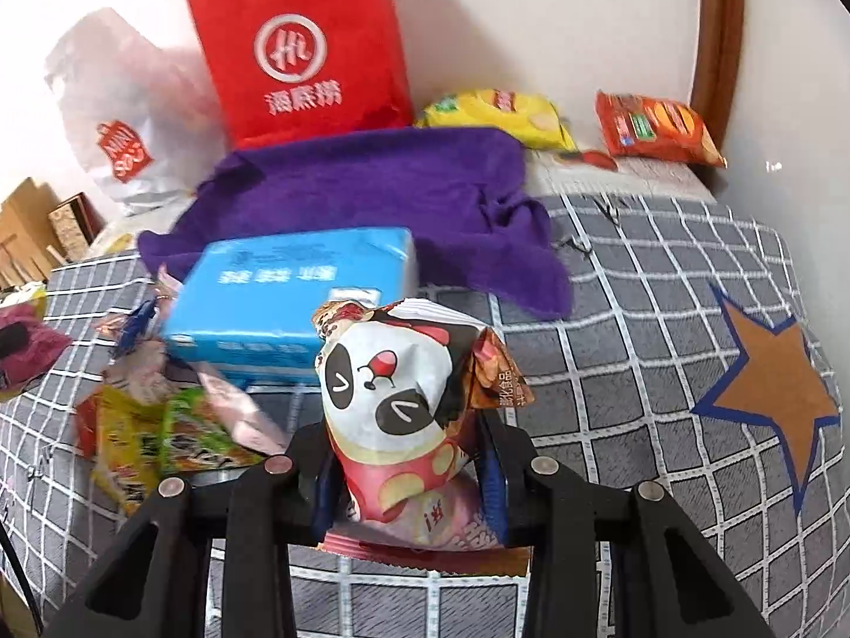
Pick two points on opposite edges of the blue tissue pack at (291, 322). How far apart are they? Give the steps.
Physical size ≈ 9.7 cm
Edge pixels: (284, 234), (297, 386)
Apparent size = √((297 − 284)² + (386 − 234)²) = 153 px
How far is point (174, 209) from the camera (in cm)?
41.1
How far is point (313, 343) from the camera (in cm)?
17.8
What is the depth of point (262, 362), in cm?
20.1
